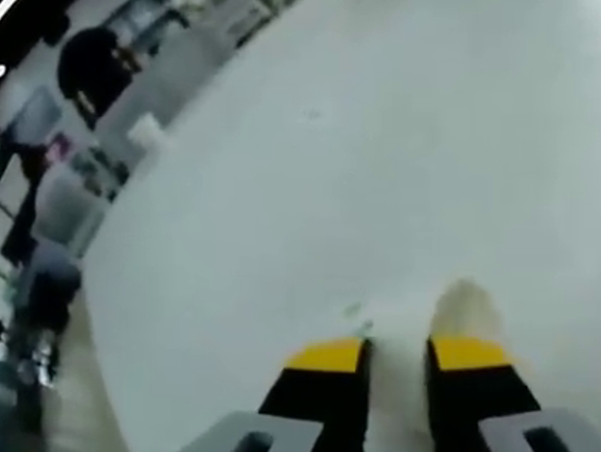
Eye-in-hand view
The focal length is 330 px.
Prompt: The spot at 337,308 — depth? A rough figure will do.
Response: 25 centimetres.

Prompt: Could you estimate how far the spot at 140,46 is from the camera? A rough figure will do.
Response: 399 centimetres.

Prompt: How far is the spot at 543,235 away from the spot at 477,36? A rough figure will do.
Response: 29 centimetres.

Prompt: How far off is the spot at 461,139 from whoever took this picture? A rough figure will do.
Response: 25 centimetres.

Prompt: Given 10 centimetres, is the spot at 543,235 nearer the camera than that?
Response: Nope.

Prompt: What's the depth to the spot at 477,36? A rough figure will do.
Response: 31 centimetres.

